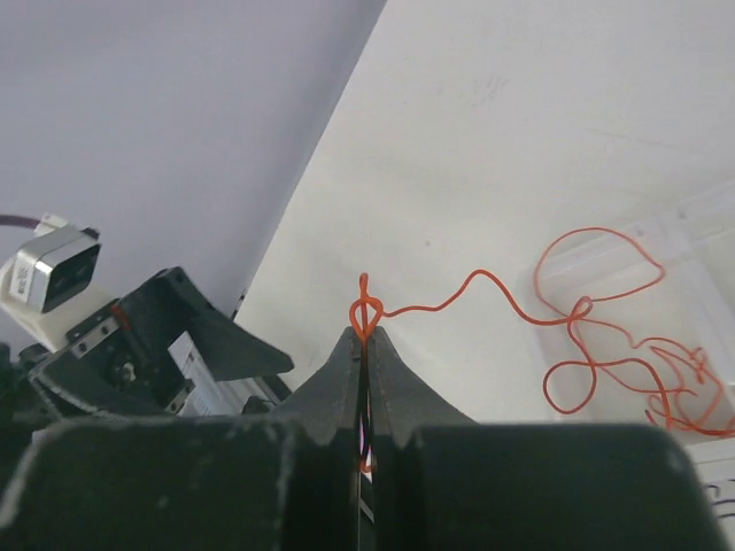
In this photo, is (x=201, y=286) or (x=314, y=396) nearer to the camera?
(x=314, y=396)

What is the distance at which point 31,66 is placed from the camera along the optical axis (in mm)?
518

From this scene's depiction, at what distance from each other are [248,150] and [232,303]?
0.283 meters

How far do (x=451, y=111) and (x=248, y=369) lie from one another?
40.0 centimetres

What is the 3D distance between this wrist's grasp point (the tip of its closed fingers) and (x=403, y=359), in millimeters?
382

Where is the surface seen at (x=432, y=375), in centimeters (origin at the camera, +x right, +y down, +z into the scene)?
(7.0, 10.4, 49.4)

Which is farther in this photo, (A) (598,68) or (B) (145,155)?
(B) (145,155)

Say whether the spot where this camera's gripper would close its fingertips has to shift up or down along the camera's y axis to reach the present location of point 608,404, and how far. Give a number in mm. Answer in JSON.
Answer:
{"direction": "down", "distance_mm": 86}

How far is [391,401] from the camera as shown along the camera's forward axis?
0.085 meters

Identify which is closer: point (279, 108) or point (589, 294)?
point (589, 294)

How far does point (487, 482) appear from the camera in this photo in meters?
0.031

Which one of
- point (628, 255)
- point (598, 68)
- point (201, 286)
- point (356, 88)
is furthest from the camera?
point (201, 286)

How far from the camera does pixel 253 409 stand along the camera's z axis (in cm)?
66.8

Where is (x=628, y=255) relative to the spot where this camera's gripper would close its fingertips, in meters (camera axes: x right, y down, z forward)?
(0.218, -0.039, 0.221)

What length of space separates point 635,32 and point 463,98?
18.7 cm

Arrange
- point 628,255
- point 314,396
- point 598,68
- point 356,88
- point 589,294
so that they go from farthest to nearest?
point 356,88 → point 598,68 → point 589,294 → point 628,255 → point 314,396

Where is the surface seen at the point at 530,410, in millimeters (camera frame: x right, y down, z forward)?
(151, 121, 418)

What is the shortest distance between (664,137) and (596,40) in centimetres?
13.6

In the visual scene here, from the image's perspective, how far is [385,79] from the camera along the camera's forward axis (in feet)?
2.140

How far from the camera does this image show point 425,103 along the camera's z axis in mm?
591

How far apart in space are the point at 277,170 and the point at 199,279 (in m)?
0.233

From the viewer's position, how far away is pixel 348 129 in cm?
68.2

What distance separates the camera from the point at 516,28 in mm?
524

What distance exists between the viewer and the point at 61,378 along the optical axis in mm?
239

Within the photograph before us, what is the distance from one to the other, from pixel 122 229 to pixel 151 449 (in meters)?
0.724

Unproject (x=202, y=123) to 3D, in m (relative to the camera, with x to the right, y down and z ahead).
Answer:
(-0.249, -0.237, 0.667)

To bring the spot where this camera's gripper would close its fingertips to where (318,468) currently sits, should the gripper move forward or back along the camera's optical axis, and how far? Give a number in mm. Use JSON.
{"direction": "back", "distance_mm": 105}
